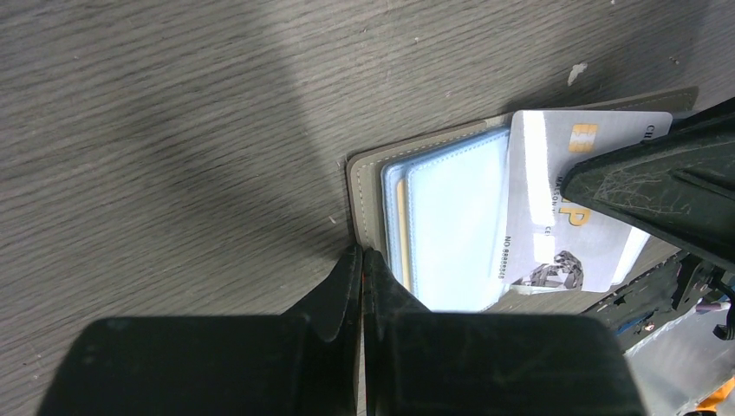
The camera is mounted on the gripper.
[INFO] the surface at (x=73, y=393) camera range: 3.0 cm.
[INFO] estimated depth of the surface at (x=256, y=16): 9.6 cm.
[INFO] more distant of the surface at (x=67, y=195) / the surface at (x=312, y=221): The surface at (x=312, y=221).
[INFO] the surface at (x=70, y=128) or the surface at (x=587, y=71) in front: The surface at (x=70, y=128).
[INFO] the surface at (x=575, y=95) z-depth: 16.0 cm.
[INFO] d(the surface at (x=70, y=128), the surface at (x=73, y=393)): 8.6 cm.
